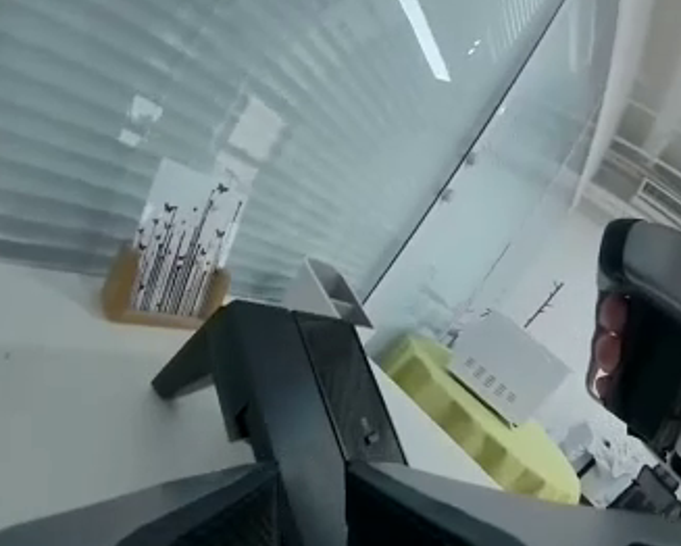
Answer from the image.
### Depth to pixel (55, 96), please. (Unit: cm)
about 18 centimeters

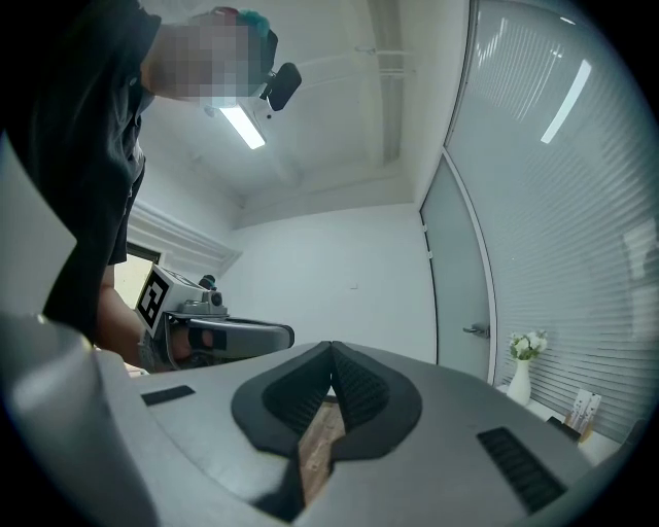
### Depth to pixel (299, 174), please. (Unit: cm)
about 256 centimeters

